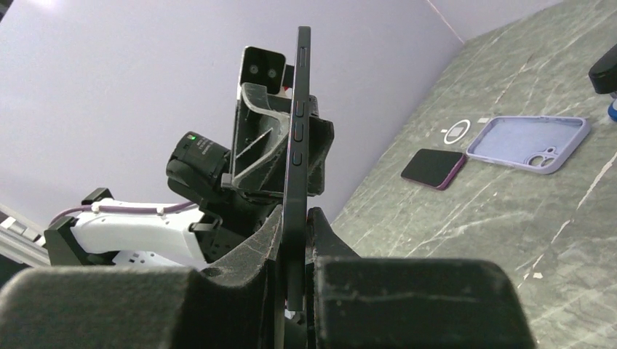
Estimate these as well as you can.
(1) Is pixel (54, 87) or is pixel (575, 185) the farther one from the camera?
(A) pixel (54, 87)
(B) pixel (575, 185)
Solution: (A)
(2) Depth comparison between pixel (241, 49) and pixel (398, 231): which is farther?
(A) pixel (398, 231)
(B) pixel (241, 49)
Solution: (B)
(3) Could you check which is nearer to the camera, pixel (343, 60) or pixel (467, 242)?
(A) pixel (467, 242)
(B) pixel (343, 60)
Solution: (A)
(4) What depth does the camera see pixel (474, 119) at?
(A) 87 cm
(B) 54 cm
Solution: (B)
